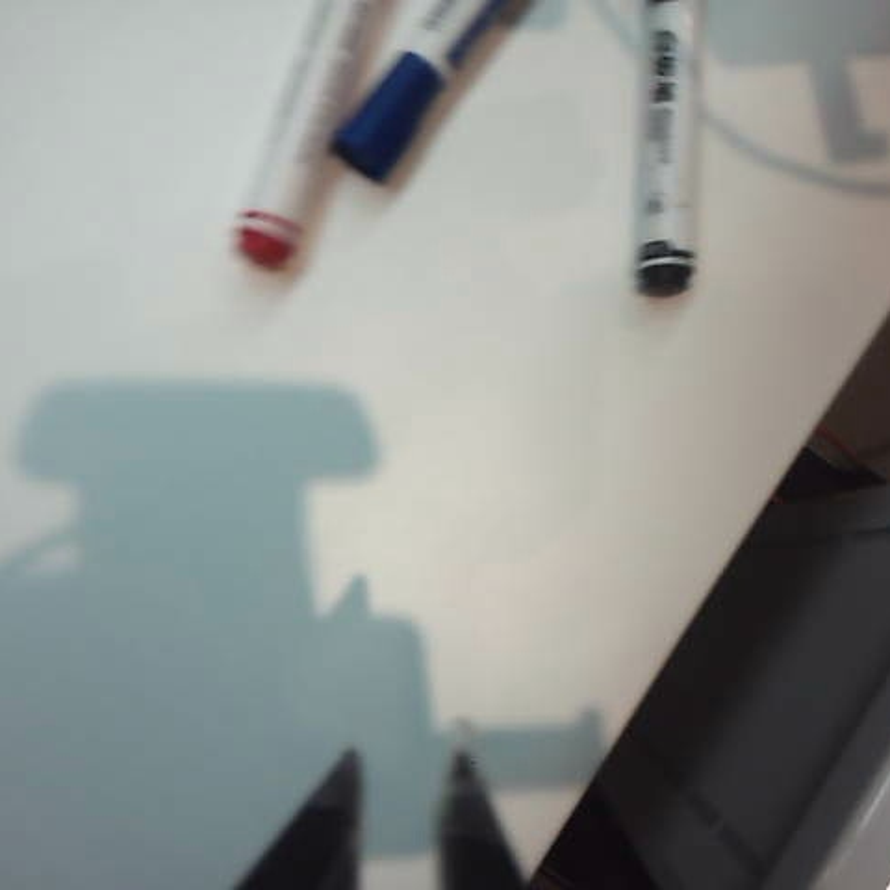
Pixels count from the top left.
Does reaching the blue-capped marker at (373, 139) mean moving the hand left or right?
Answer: Left, no doubt.
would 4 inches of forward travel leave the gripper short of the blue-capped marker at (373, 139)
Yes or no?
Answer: Yes
